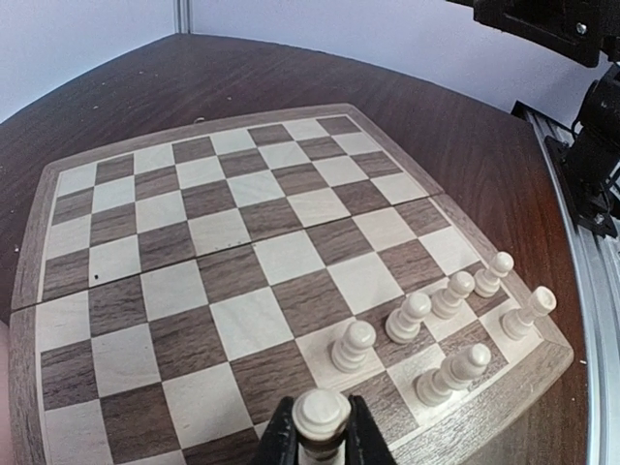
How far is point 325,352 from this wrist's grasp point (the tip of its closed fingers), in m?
0.044

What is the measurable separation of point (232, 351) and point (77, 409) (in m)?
0.077

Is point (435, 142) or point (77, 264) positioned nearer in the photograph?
point (77, 264)

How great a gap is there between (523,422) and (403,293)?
107mm

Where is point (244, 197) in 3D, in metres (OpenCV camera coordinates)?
(-0.046, -0.027, 0.195)

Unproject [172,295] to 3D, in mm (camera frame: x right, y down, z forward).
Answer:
(-70, 26, 144)

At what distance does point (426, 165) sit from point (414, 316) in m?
0.201

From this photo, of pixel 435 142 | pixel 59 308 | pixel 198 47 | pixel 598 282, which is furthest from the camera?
pixel 198 47

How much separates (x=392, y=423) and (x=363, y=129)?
22.8 cm

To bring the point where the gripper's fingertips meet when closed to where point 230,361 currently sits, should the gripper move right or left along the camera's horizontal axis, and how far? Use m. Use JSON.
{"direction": "left", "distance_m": 0.039}

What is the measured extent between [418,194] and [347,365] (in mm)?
135

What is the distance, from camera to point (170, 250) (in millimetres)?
161

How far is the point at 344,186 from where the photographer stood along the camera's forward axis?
8.34 inches

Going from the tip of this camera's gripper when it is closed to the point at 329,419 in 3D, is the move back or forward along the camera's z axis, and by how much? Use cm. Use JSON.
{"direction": "back", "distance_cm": 2.1}

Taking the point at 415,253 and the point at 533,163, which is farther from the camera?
the point at 533,163

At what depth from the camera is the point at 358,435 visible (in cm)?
6.9

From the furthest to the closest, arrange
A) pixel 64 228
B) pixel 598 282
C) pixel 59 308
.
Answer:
pixel 598 282 → pixel 64 228 → pixel 59 308

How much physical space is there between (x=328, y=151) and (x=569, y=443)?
10.22 inches

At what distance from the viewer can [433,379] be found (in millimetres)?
121

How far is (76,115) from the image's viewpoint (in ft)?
0.982

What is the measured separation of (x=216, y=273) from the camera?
0.156 meters

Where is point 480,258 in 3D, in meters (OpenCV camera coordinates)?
(0.100, 0.010, 0.185)

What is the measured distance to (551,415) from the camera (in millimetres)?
143

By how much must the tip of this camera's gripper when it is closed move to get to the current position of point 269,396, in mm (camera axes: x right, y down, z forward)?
(-21, 9, 28)

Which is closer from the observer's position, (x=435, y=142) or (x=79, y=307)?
(x=79, y=307)

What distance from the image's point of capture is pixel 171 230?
0.171m

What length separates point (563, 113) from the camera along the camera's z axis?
1.467ft
